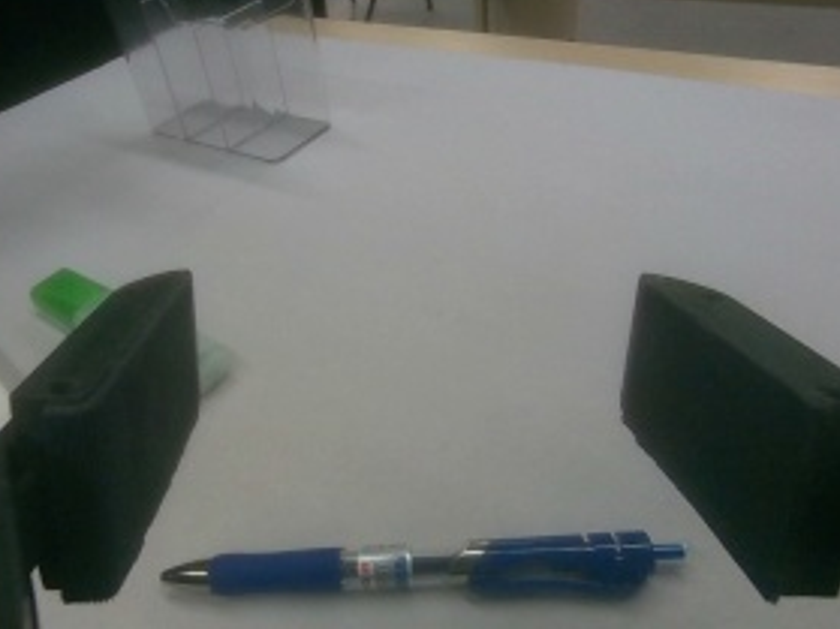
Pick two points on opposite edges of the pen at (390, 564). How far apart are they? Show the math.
Real span ≈ 13.2 cm
Opposite edges: (185, 564), (654, 564)
Span in the image = 654 - 185 = 469 px
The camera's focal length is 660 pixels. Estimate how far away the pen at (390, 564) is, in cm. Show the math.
Distance from the camera = focal length * real span / span in the image = 660 * 13.2 / 469 = 18.6 cm
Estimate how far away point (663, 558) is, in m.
0.177
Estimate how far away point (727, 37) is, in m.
2.090
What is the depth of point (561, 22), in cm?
219.1
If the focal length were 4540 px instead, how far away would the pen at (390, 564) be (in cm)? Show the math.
Distance from the camera = focal length * real span / span in the image = 4540 * 13.2 / 469 = 127.8 cm
